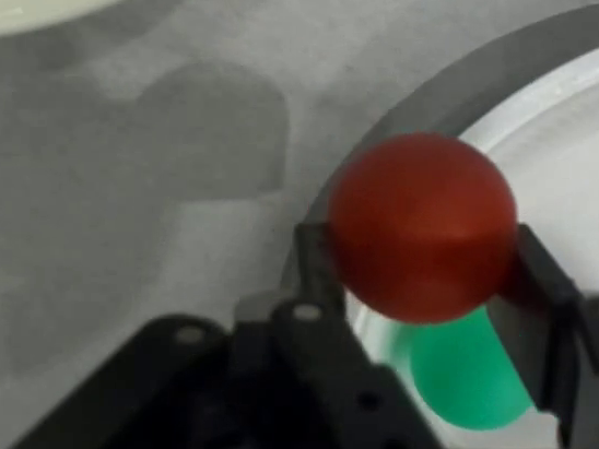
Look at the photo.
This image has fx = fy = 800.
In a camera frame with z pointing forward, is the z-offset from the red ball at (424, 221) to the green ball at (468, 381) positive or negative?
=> Positive.
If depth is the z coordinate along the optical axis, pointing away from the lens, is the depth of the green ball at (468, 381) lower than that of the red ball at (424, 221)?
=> No.
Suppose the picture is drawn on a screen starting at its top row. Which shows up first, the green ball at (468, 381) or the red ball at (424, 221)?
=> The red ball.
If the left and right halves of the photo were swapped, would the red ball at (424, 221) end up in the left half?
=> Yes.
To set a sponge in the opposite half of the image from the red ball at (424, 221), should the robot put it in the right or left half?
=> Left.
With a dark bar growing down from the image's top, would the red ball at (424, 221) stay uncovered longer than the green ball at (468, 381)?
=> No.
